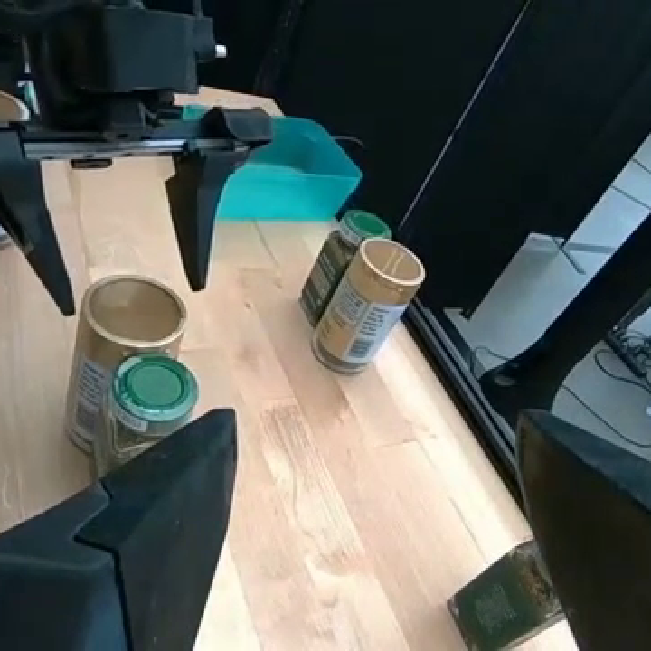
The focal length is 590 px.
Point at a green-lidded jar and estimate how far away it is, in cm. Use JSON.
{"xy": [358, 226], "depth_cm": 50.6}
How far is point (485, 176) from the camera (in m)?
1.740
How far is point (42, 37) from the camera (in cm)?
26.2
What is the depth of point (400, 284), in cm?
45.7
